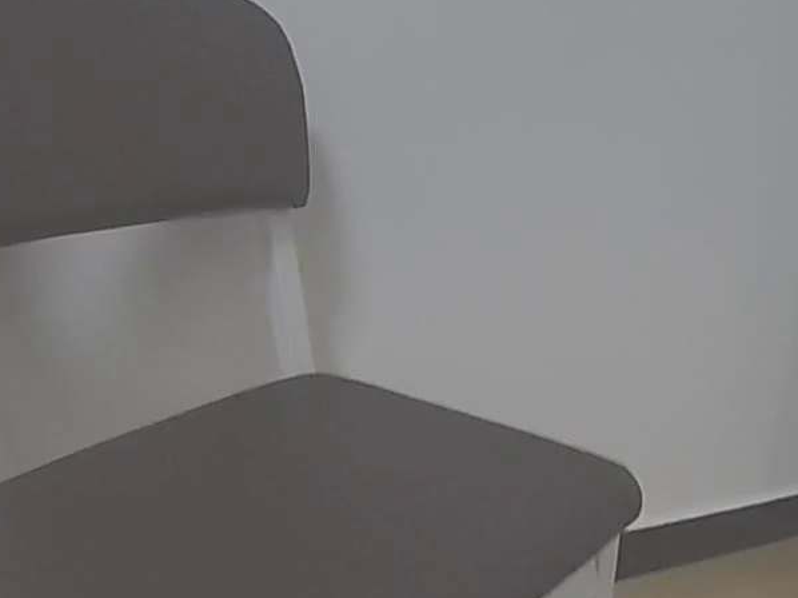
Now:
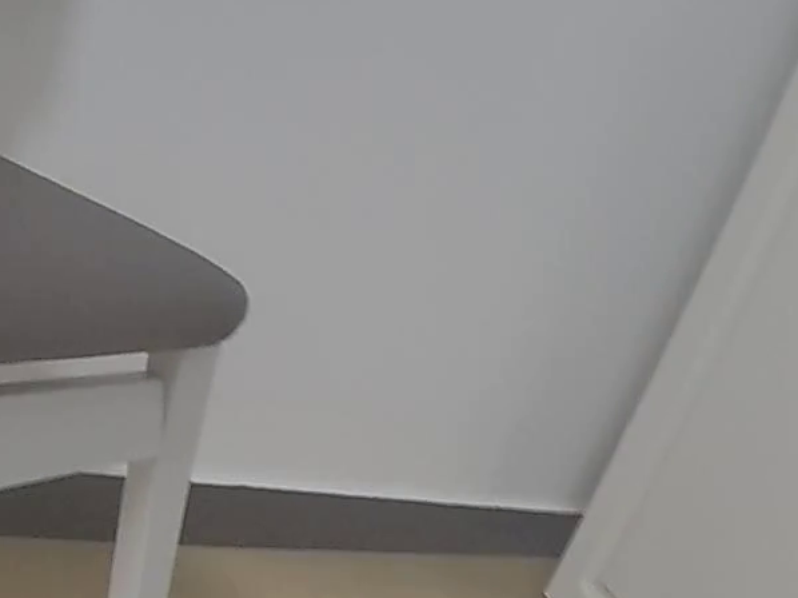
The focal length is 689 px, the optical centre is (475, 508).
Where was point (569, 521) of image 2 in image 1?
out of view
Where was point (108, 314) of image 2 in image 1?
[584, 541]
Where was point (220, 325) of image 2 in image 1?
[633, 510]
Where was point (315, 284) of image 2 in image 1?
[595, 368]
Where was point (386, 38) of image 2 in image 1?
[593, 151]
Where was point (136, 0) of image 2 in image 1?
[391, 199]
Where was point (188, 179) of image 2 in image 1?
[476, 322]
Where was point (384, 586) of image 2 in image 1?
[705, 592]
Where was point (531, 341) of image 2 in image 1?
[779, 350]
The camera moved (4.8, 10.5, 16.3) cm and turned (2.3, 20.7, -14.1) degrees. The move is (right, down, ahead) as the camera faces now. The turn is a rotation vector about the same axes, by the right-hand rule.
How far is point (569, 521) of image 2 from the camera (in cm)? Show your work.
In image 1: out of view, so can't triangulate
Depth by eye ≈ 117.0 cm
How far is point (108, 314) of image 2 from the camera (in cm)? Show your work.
In image 1: (584, 541)
Lens distortion: too large to triangulate
Depth by eye ≈ 23.5 cm
